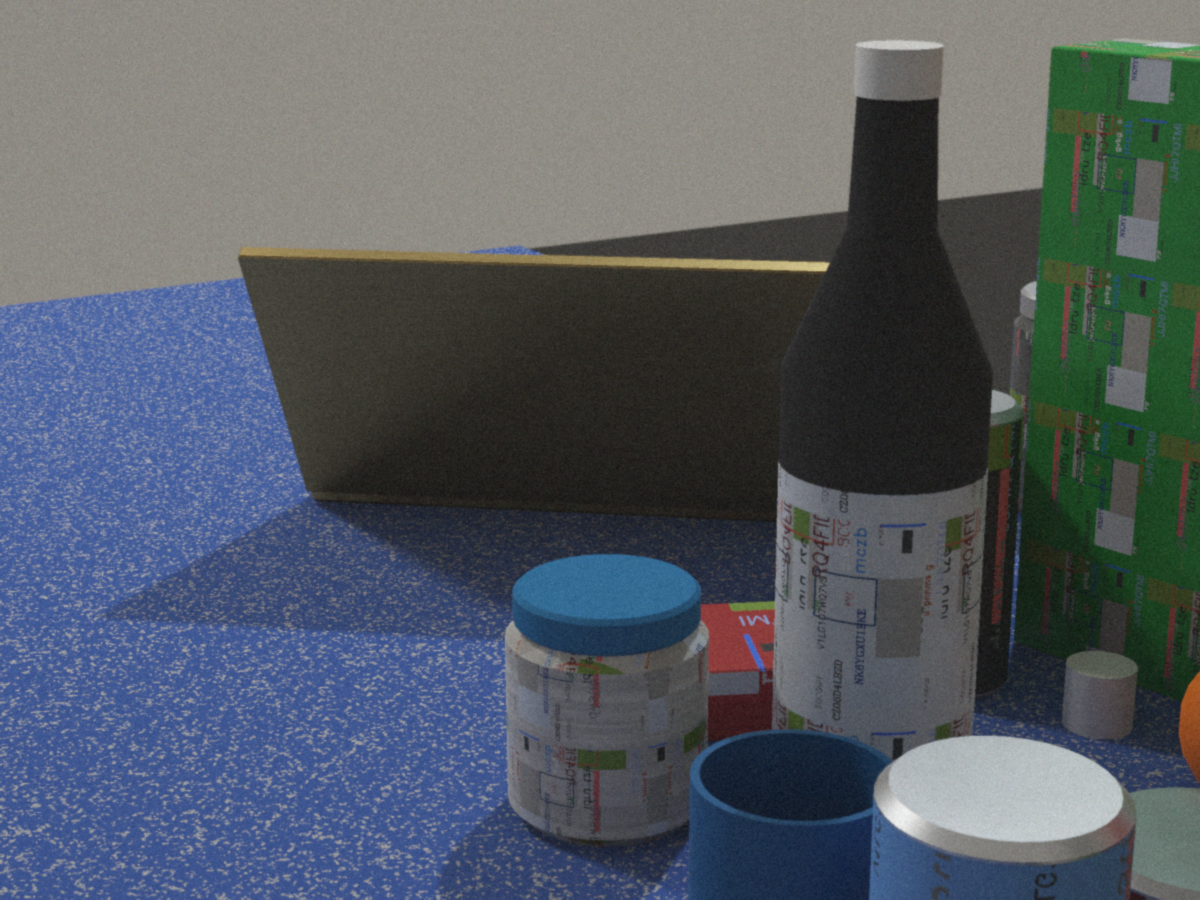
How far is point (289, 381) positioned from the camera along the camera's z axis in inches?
42.43

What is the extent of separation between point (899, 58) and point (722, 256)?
4.86 metres

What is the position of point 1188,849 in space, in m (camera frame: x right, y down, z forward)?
(0.203, 0.138, 0.685)

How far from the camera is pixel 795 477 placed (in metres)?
0.71

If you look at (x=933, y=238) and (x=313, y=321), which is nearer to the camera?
(x=933, y=238)

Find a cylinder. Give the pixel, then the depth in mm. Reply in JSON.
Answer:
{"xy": [1099, 694], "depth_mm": 842}

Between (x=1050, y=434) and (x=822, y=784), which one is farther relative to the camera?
(x=1050, y=434)

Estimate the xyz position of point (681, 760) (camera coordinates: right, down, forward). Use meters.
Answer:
(0.031, 0.118, 0.755)

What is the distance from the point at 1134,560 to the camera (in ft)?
2.91

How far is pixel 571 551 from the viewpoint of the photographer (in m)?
1.07

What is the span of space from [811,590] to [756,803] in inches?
3.27

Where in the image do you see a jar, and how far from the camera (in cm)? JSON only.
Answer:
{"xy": [605, 698], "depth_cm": 73.5}

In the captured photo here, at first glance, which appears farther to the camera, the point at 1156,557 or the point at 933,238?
the point at 1156,557

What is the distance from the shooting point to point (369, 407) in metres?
1.09

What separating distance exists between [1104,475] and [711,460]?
10.05 inches

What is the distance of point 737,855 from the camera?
0.62 metres

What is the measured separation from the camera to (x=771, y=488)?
43.14 inches

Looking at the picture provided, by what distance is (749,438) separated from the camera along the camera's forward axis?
106.7 centimetres

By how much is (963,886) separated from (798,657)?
0.19 metres
